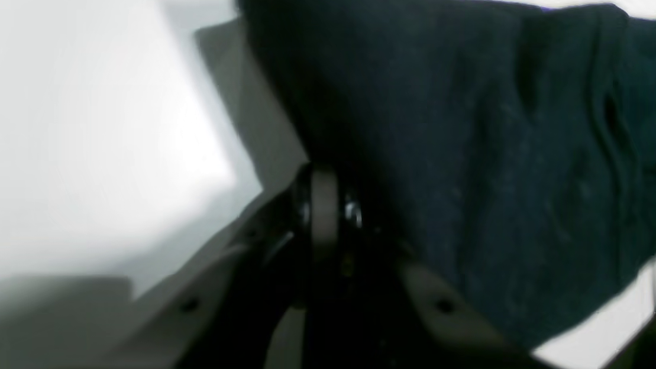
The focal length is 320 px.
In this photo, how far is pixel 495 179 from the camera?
13.6 cm

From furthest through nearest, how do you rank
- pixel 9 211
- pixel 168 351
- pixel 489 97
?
pixel 489 97, pixel 9 211, pixel 168 351

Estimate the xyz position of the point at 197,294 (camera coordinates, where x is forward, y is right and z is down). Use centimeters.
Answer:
(6.4, -2.6, 2.2)

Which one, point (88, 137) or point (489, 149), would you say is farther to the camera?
point (489, 149)

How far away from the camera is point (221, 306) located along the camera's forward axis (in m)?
0.061

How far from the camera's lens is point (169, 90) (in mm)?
98

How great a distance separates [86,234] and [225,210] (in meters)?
0.039

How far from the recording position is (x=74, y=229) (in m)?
0.089

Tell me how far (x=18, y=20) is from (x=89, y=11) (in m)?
0.017

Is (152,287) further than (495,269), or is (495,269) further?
(495,269)

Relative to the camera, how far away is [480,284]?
0.448 ft

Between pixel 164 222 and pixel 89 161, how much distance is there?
0.027 metres

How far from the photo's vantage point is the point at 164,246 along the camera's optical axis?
0.321 feet

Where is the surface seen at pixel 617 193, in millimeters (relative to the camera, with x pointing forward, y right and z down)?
(165, 146, 5)

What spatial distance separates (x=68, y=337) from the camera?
0.289 ft

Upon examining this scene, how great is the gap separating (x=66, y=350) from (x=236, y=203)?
0.063 metres

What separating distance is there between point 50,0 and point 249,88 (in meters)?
0.058

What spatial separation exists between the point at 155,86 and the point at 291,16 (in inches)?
1.84

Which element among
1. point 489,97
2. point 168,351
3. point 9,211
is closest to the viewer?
point 168,351

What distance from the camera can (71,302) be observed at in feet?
0.290

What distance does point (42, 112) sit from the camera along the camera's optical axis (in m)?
0.085

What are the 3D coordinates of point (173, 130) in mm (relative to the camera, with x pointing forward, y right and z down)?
(99, -48, -17)

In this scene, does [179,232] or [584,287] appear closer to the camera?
[179,232]
